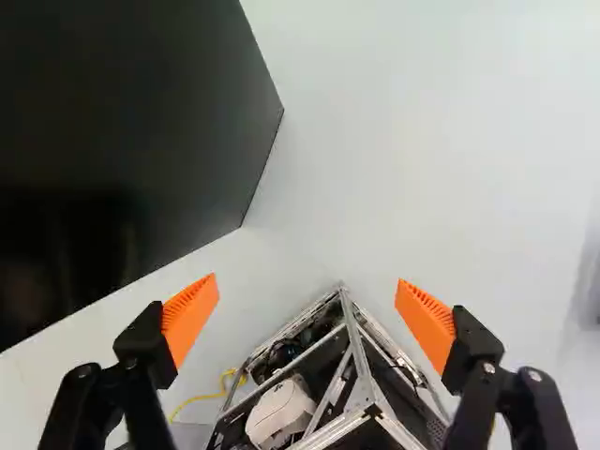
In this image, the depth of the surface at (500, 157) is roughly 81.5 cm.
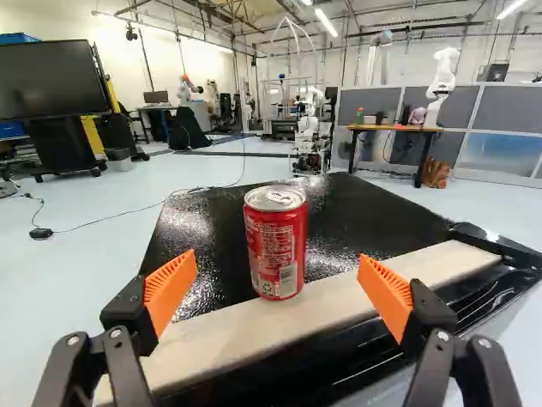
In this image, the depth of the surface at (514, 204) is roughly 210.1 cm.
